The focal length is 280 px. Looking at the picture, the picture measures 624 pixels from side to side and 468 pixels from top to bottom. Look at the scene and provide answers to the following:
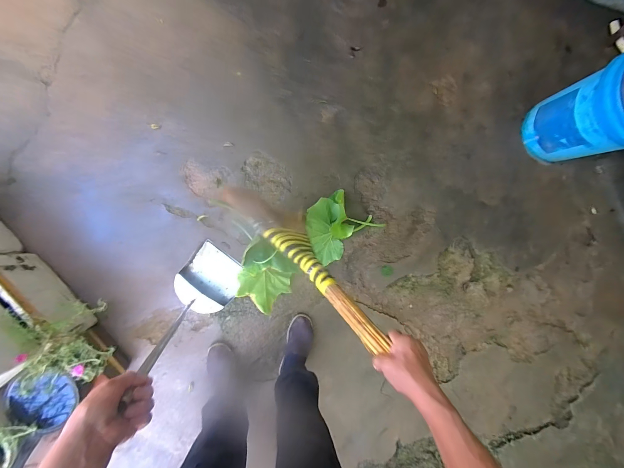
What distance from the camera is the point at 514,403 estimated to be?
1.27 m

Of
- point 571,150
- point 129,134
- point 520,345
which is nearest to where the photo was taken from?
point 129,134

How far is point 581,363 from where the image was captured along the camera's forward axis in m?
1.39

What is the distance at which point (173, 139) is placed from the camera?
1.04 metres

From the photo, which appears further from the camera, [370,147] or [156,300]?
[370,147]

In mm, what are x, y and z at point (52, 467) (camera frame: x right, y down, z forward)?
(-288, 260, 309)

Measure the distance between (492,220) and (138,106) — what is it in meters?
1.54

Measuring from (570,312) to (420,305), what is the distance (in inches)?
33.16

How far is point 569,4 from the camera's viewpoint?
1.34 meters

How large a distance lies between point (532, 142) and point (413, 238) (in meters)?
0.71

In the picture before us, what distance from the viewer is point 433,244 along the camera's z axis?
3.935 feet

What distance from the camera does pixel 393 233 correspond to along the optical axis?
3.862ft

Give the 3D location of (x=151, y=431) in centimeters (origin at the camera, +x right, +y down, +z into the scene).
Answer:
(-60.6, 74.6, 105.0)

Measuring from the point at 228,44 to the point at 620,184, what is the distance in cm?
193.3

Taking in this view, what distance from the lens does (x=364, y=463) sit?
3.668ft

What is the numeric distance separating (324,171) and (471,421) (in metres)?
1.27

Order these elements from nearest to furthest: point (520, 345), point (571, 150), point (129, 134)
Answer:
1. point (129, 134)
2. point (571, 150)
3. point (520, 345)

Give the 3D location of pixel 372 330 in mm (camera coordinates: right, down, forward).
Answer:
(116, 185, 534)

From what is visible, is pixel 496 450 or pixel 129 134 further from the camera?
pixel 496 450

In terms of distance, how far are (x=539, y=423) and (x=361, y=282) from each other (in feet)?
3.75

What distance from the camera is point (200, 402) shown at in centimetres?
110.1

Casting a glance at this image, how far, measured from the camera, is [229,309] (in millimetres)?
1093

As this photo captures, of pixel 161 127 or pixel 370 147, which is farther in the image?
pixel 370 147
